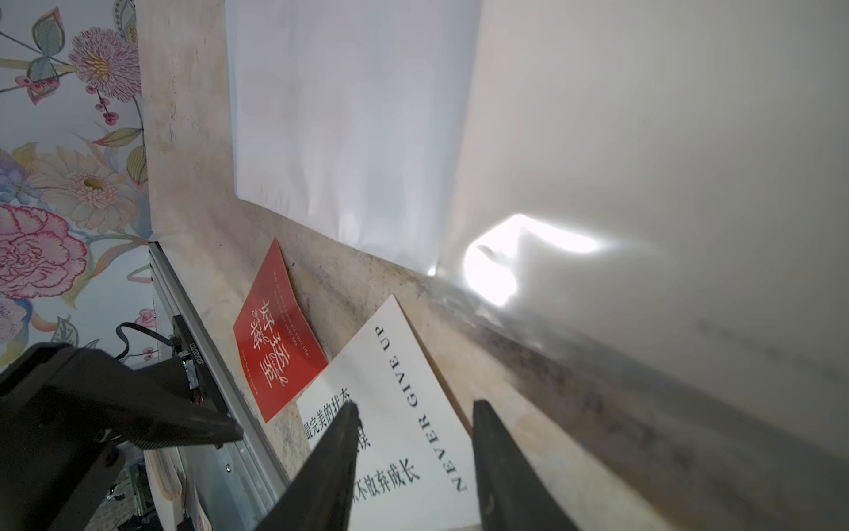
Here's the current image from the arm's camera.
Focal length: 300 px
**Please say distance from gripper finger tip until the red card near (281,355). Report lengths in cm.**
16.9 centimetres

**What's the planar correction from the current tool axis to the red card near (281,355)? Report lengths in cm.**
left 10.3 centimetres / down 7.8 centimetres

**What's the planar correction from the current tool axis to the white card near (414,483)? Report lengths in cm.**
left 0.1 centimetres / down 7.2 centimetres

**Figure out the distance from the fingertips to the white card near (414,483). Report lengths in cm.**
7.5 centimetres

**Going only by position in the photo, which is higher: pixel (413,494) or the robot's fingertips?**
the robot's fingertips

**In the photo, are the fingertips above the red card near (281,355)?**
no

